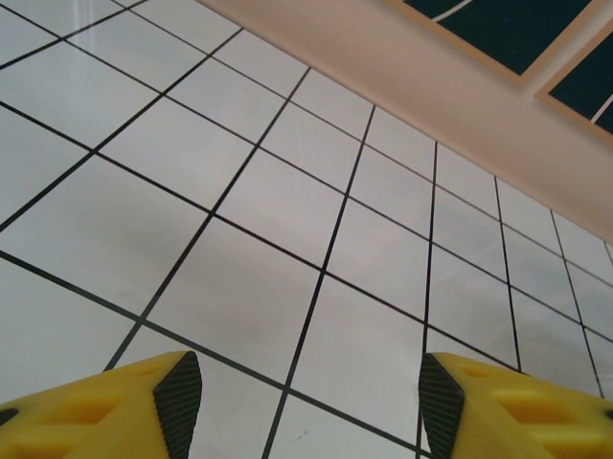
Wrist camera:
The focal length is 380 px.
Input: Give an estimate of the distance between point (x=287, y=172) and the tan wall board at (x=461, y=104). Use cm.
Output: Approximately 29.9 cm.
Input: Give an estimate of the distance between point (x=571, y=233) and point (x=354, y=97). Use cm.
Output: Approximately 36.0 cm.
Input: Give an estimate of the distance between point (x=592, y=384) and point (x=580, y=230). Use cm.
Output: Approximately 26.9 cm.
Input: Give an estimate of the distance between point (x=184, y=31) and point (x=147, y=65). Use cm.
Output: Approximately 9.2 cm.
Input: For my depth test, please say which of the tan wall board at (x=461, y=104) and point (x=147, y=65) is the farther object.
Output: The tan wall board at (x=461, y=104).
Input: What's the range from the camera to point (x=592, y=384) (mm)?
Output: Approximately 360 mm.
